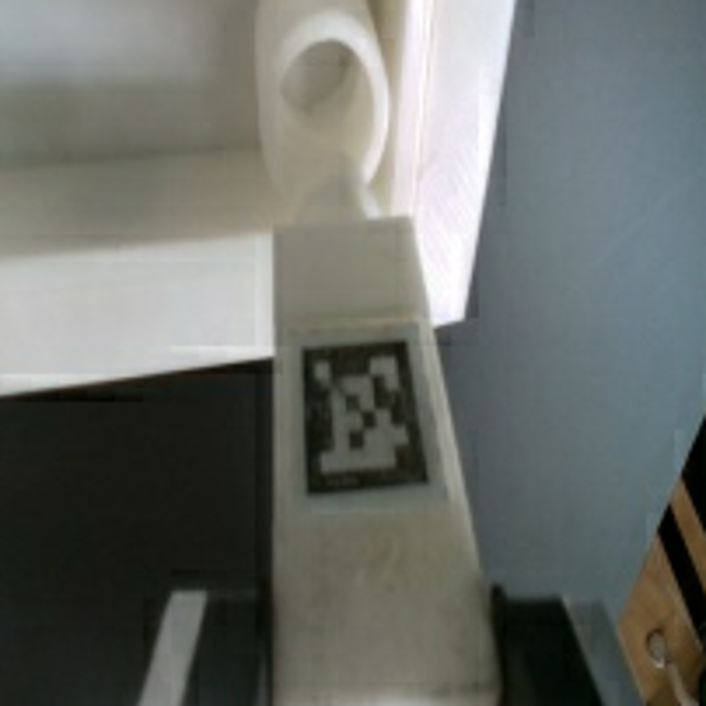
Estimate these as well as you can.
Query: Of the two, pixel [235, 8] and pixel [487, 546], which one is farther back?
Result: pixel [487, 546]
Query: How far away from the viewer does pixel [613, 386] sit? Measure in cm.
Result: 25.0
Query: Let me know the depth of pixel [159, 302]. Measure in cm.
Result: 15.2
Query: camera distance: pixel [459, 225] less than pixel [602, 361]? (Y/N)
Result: Y
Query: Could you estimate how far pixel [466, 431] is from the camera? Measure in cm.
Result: 24.5
